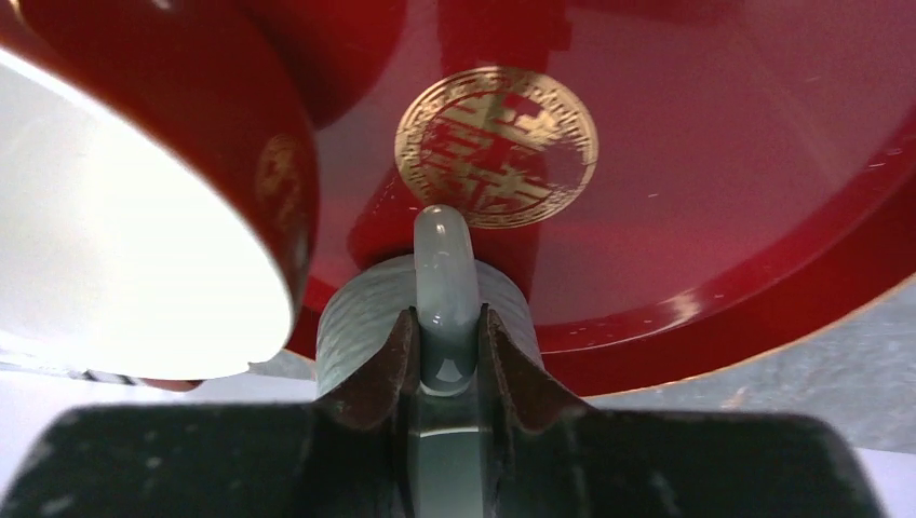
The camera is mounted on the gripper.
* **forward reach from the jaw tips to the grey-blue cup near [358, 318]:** 1.6 centimetres
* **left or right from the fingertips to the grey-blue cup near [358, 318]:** Left
